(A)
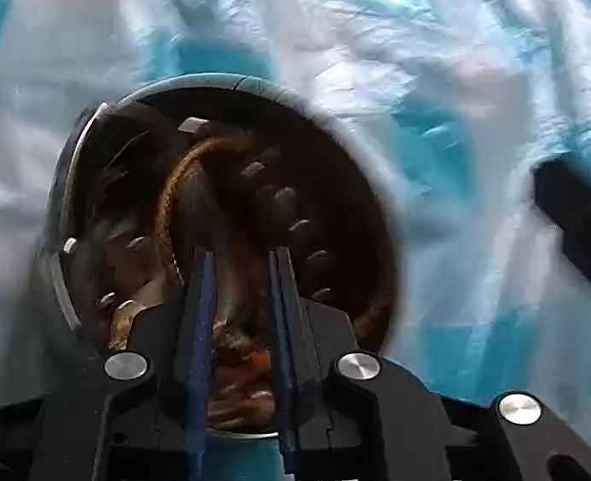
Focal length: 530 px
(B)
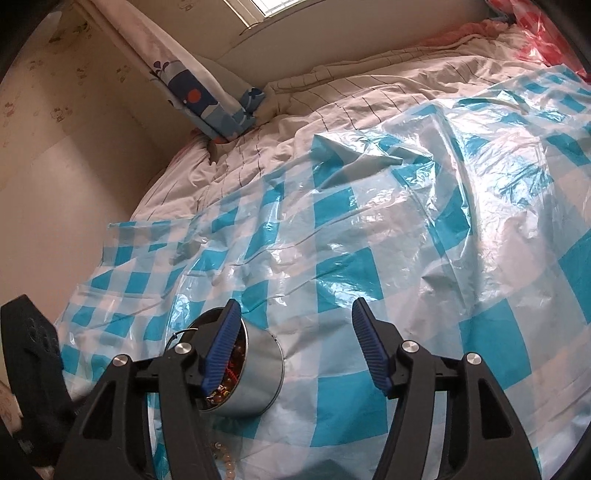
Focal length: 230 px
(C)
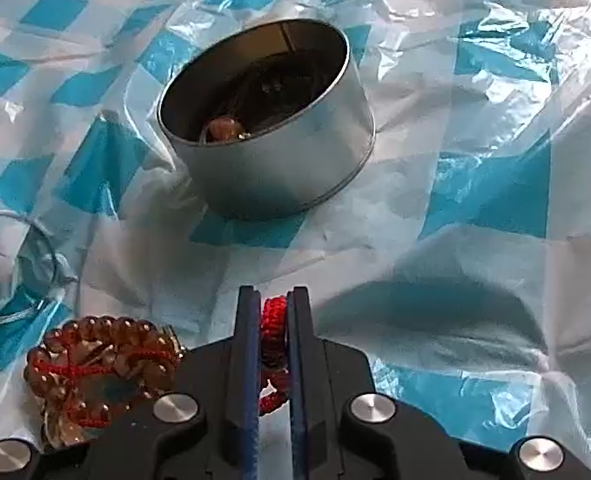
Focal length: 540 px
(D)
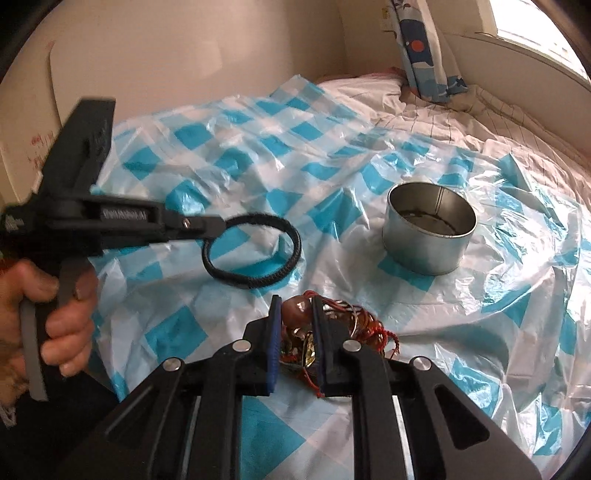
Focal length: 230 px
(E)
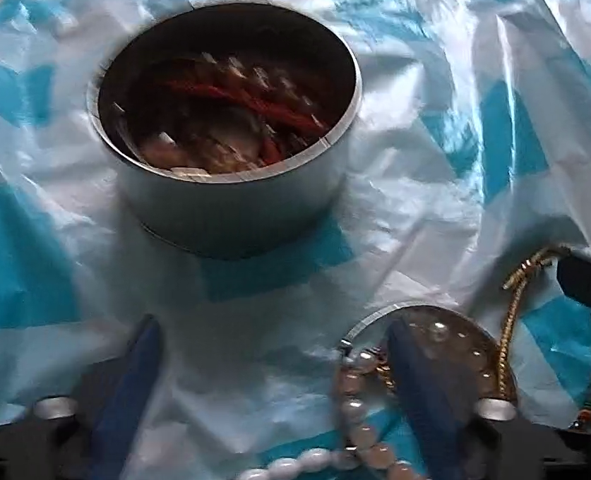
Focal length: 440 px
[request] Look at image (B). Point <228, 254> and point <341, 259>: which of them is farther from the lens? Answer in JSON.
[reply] {"value": "point <228, 254>"}
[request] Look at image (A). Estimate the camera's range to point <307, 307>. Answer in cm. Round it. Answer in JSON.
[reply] {"value_cm": 11}
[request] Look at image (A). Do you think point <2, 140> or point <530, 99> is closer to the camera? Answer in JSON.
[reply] {"value": "point <2, 140>"}
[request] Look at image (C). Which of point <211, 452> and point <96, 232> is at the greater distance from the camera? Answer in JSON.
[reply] {"value": "point <96, 232>"}
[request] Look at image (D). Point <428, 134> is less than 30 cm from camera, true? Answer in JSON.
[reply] {"value": false}
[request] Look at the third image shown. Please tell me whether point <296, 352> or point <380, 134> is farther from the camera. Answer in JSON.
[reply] {"value": "point <380, 134>"}
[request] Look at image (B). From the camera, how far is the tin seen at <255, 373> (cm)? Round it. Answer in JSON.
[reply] {"value_cm": 15}
